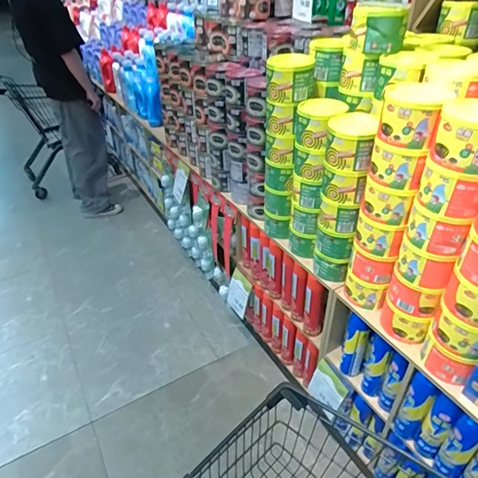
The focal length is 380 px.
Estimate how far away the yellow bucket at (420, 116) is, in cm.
85.7
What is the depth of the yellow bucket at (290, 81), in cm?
115.0
